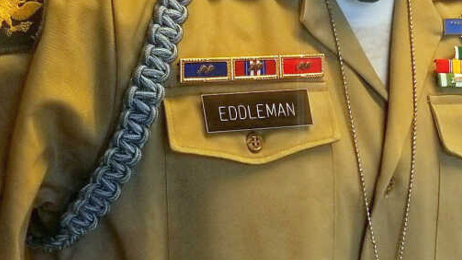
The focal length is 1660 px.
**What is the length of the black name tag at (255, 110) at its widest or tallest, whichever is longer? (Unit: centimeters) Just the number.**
7.6

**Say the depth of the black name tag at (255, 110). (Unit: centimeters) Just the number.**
119.2

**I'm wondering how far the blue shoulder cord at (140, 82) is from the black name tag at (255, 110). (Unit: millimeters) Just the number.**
87

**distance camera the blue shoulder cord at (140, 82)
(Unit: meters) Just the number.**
1.170

